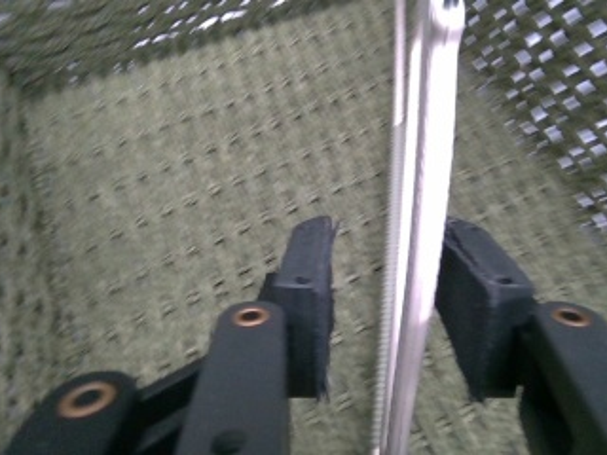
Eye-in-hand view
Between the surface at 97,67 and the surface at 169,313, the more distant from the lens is the surface at 97,67.
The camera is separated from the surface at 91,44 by 24.3cm.
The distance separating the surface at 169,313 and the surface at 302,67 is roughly 15.8cm.
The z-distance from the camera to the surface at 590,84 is 16.9cm.
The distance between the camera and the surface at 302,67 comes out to 24.7cm.
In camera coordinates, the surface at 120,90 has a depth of 24.8cm.
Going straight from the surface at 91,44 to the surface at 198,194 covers 11.2cm.
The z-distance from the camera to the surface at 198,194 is 21.7cm.
